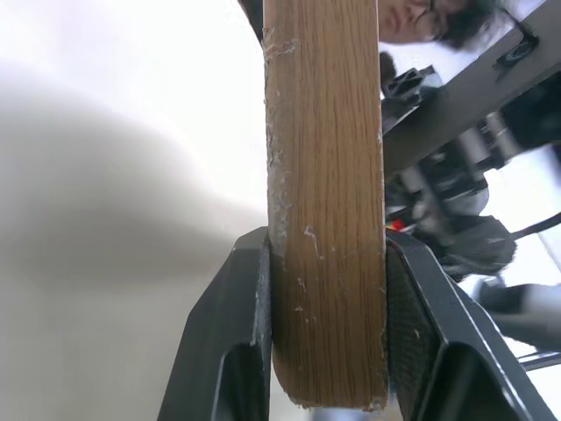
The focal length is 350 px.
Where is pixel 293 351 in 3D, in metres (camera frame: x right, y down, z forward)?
(0.003, 0.030, 0.074)

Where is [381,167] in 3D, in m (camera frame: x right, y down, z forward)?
(0.021, -0.009, 0.073)

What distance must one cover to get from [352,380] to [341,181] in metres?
0.042

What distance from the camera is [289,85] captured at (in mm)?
76

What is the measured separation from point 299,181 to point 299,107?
0.054ft

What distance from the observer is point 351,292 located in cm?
7.2

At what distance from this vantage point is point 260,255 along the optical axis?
7.2cm

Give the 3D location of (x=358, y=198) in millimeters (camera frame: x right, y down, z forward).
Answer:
(16, -3, 72)

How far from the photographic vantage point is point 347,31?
7.5cm

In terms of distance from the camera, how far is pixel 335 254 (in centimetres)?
7.2

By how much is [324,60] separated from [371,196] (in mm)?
31

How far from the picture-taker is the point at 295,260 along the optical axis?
7.3cm

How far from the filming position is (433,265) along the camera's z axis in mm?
67

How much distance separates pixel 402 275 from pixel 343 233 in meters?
0.014

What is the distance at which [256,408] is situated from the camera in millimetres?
63

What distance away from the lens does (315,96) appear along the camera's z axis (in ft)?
0.245

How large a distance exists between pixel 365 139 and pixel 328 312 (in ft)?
0.122
